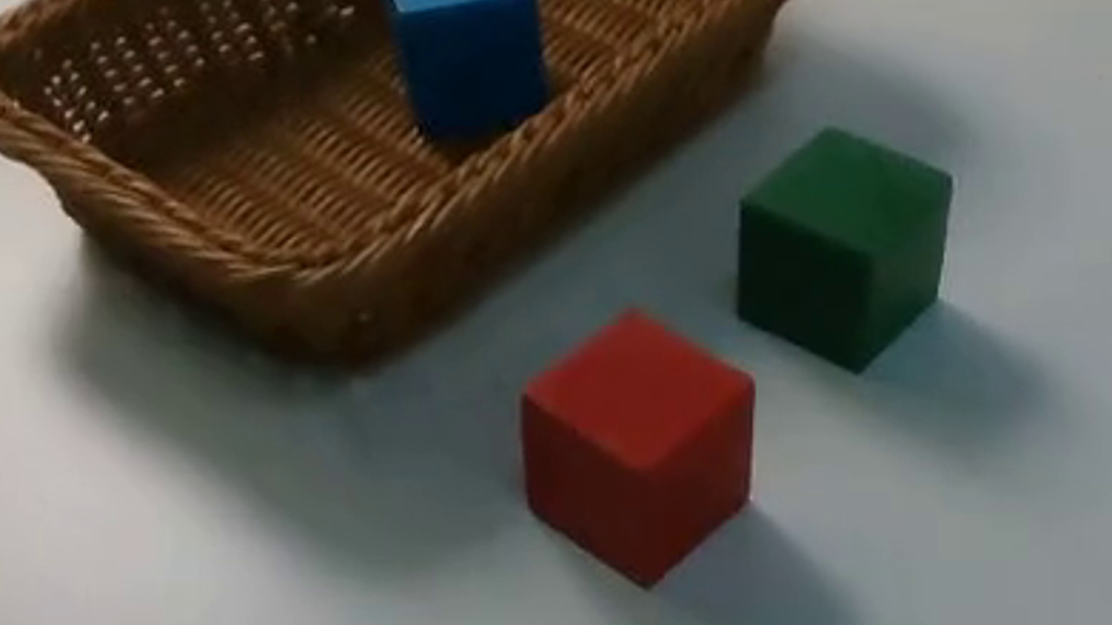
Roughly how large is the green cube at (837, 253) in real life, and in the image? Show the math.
True size: about 6.8 cm
Opposite edges: (802, 343), (880, 147)
Size in the image = sqrt((880 - 802)^2 + (343 - 147)^2) = 211 px
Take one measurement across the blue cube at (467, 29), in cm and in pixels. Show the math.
True size: about 5.1 cm
Opposite edges: (397, 44), (537, 16)
Size in the image = sqrt((537 - 397)^2 + (44 - 16)^2) = 143 px
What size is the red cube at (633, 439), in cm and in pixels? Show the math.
True size: about 7.5 cm
Opposite edges: (538, 376), (738, 509)
Size in the image = sqrt((738 - 538)^2 + (509 - 376)^2) = 240 px
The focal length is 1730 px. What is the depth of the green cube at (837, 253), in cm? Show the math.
Depth = focal length * true size / size in the image = 1730 * 6.8 / 211 = 55.8 cm
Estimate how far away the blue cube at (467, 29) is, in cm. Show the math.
Depth = focal length * true size / size in the image = 1730 * 5.1 / 143 = 61.7 cm
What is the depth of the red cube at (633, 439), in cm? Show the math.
Depth = focal length * true size / size in the image = 1730 * 7.5 / 240 = 54.1 cm
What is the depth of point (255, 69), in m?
0.683
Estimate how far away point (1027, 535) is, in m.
0.525
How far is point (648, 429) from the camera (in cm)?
48.9
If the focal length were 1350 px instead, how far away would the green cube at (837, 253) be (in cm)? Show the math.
Depth = focal length * true size / size in the image = 1350 * 6.8 / 211 = 43.5 cm
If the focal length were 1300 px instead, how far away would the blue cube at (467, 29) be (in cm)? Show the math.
Depth = focal length * true size / size in the image = 1300 * 5.1 / 143 = 46.4 cm
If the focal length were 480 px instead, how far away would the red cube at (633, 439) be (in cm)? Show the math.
Depth = focal length * true size / size in the image = 480 * 7.5 / 240 = 15.0 cm
